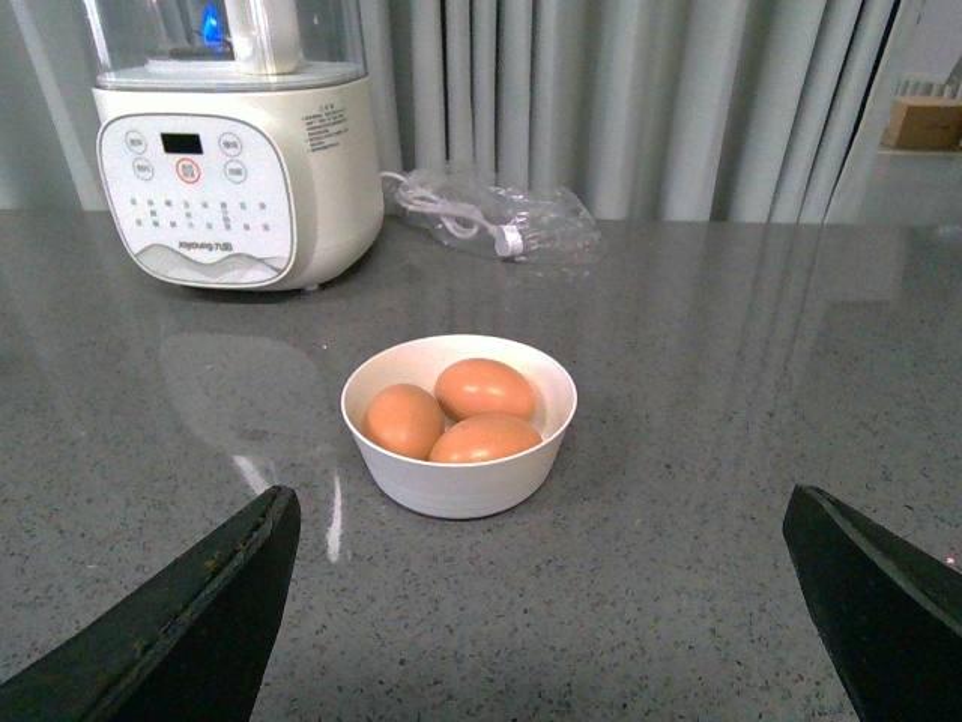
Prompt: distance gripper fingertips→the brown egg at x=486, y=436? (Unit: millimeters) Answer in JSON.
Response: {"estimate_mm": 177}

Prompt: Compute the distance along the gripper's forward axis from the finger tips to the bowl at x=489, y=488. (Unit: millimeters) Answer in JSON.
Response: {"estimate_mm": 131}

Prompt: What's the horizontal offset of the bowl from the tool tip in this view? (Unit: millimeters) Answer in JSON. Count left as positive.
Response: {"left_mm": 5}

